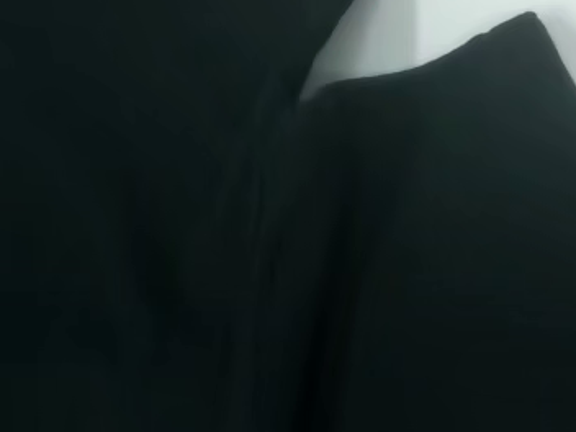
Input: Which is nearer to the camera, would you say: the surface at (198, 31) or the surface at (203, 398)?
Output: the surface at (203, 398)
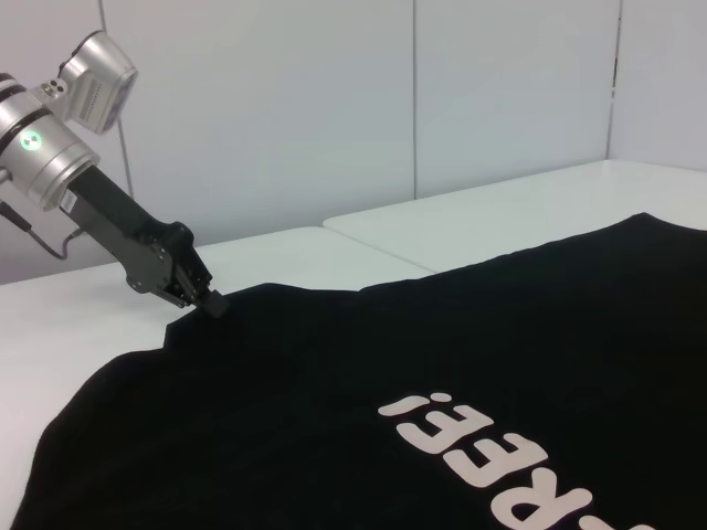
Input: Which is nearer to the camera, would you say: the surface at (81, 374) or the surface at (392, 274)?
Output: the surface at (81, 374)
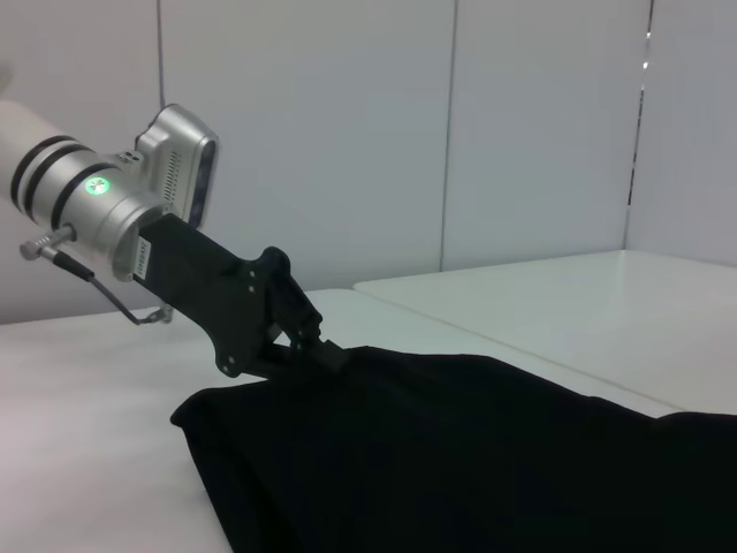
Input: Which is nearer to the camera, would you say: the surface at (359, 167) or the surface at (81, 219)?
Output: the surface at (81, 219)
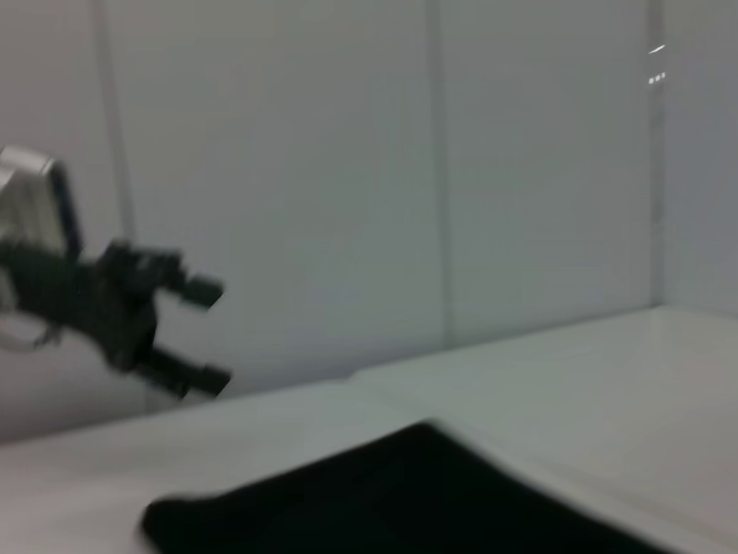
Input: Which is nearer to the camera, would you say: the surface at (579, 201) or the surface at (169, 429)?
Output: the surface at (169, 429)
